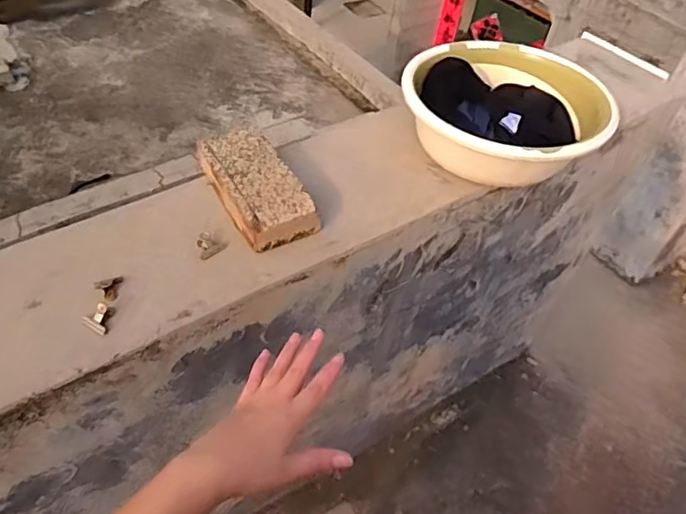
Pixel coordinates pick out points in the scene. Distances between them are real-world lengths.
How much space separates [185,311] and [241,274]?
9.8cm

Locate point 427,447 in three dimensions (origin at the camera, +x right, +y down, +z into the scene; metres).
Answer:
(0.230, 0.544, 1.636)

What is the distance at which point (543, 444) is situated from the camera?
1682 mm

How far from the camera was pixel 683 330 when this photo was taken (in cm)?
201.7

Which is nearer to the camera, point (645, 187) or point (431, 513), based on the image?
point (431, 513)

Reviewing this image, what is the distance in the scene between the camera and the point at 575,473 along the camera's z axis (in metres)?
1.62

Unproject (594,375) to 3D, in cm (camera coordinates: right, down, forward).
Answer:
(78.3, 37.0, 187.6)

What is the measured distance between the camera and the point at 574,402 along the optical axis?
1.80 meters

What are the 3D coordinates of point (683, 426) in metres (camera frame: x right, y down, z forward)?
(0.983, 0.492, 1.781)

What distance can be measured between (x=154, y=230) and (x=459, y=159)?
489mm

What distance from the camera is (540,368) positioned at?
6.118 feet

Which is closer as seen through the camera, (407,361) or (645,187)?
(407,361)

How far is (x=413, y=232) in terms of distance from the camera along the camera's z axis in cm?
88.2

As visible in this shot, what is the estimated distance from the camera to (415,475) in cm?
157.7

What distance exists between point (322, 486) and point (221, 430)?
45.55 inches

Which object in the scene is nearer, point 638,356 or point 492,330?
point 492,330

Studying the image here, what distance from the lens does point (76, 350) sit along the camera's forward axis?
0.65m

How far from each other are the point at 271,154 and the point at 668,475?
1.50m

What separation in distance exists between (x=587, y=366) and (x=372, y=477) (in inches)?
32.15

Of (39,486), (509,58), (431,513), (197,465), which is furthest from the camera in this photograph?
(431,513)

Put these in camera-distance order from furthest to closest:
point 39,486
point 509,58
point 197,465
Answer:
point 509,58 > point 39,486 > point 197,465

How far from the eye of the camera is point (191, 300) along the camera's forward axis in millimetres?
722

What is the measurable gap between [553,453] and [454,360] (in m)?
0.41
